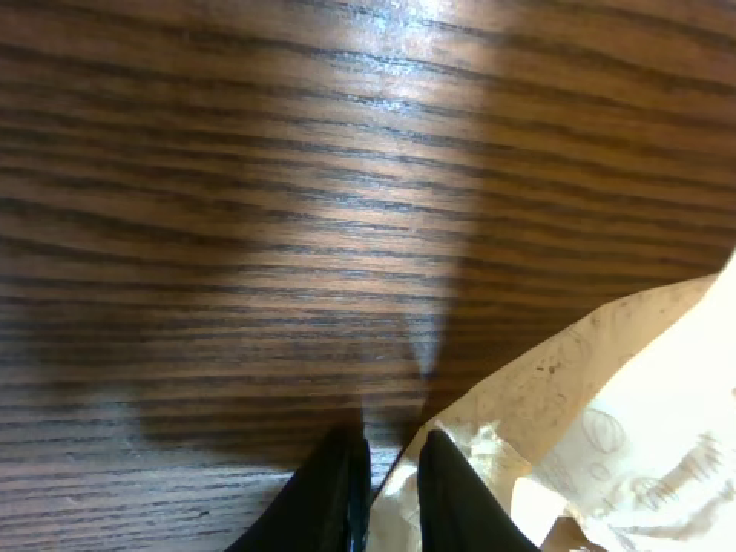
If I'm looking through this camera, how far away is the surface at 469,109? about 76 mm
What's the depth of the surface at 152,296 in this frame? about 77 mm
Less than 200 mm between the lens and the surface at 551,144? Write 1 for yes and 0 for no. 1
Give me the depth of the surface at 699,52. about 80 mm
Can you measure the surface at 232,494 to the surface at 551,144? about 85 mm
